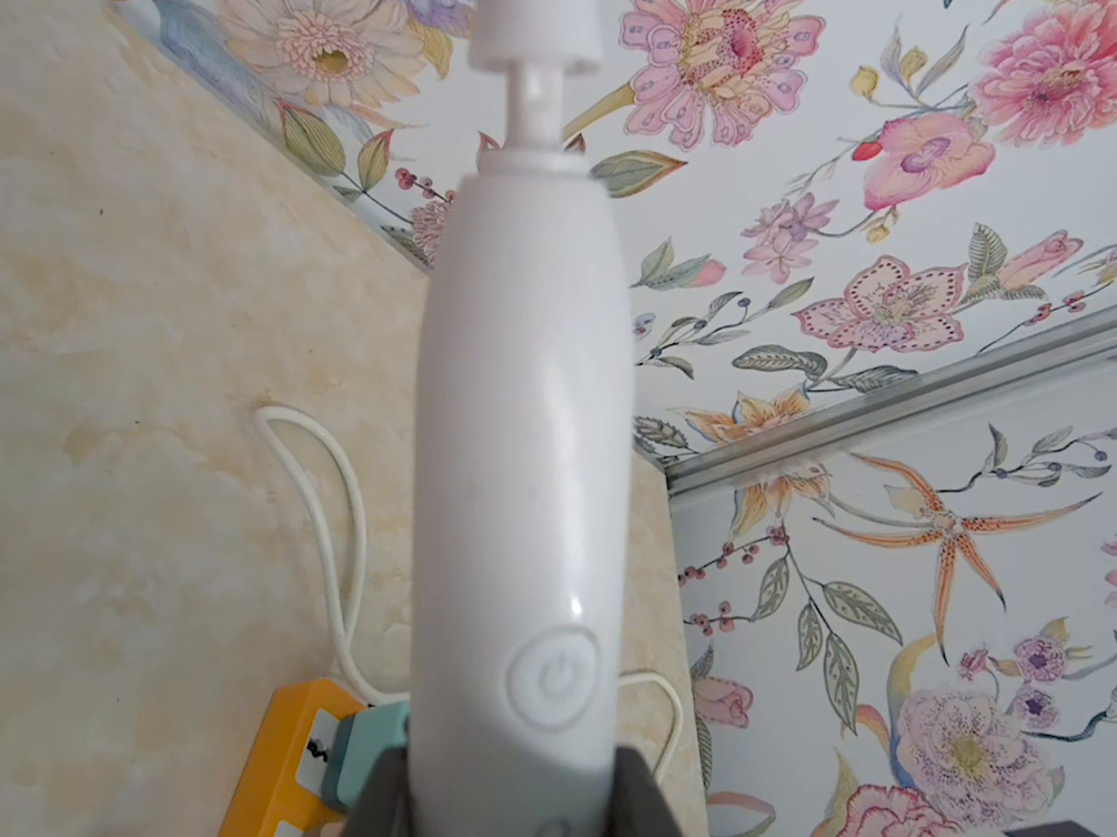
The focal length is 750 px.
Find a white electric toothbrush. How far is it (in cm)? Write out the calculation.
Position in the image: (527, 389)
Endpoints: (417, 383), (630, 389)
Size in the image = sqrt((630 - 417)^2 + (389 - 383)^2) = 213 px
True size ≈ 2.0 cm
Distance = focal length * true size / size in the image = 750 * 2.0 / 213 = 7.0 cm
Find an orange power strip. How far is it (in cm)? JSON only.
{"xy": [275, 809], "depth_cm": 34.0}
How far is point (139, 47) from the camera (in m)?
0.471
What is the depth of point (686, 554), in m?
0.939
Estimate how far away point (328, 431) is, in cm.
48.3
